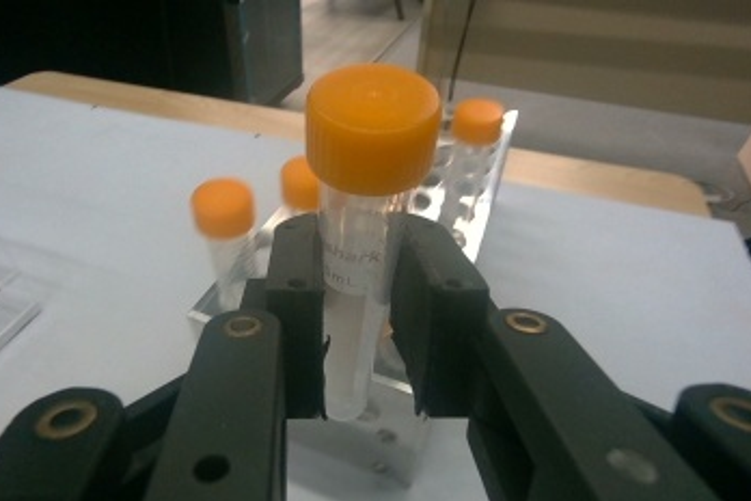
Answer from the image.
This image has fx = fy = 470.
need width of the orange cap at (372, 113) Answer: From the image, the width of the orange cap at (372, 113) is estimated at 17 mm.
What's the distance to the orange cap at (372, 113) from the camera position? Answer: From the viewpoint of this photo, the orange cap at (372, 113) is 60 mm away.
